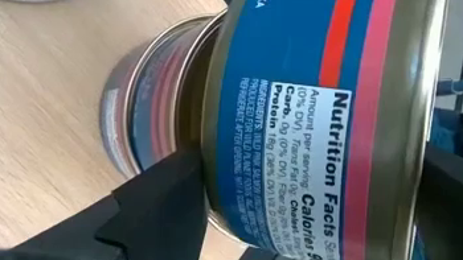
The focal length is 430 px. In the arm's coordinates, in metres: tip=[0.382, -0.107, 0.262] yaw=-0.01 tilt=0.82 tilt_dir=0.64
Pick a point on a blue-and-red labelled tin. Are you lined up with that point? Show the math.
Blue-and-red labelled tin: pixel (334, 116)
Going straight down, the gripper lands at: (123, 152)
Gap right in the picture ~ -0.013 m (measured in the arm's xy plane; from this camera angle, the point appears right of the landing spot)
Gap up in the picture ~ 0.011 m
Picture right, in the arm's axes = (cos(yaw), sin(yaw)) = (cos(-0.01), sin(-0.01)) = (1.000, -0.010)
Picture up, in the arm's axes = (-sin(yaw), cos(yaw)) = (0.010, 1.000)
Move = gap right * picture right + gap up * picture up = -0.013 * (1.000, -0.010) + 0.011 * (0.010, 1.000) = (-0.013, 0.011) m
Goal = tip + move = (0.382, -0.107) + (-0.013, 0.011) = (0.369, -0.096) m
Length of the move = sqrt((-0.013)**2 + 0.011**2) = 0.017 m
Lined up (within 0.02 m)? 0.017 < 0.02, so yes
